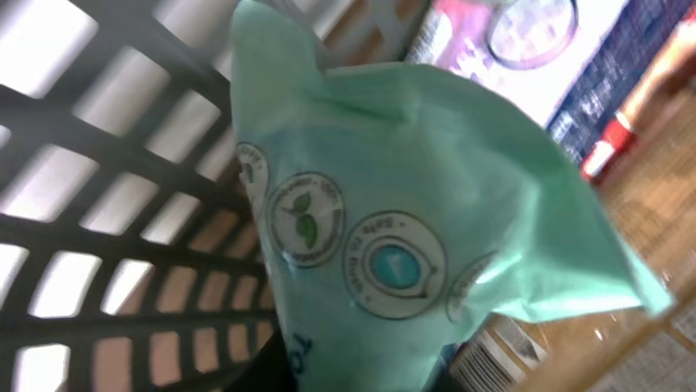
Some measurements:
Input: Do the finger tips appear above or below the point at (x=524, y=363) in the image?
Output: above
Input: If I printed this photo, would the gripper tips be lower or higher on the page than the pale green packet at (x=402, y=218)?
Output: lower
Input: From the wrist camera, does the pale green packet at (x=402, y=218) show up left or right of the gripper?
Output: right
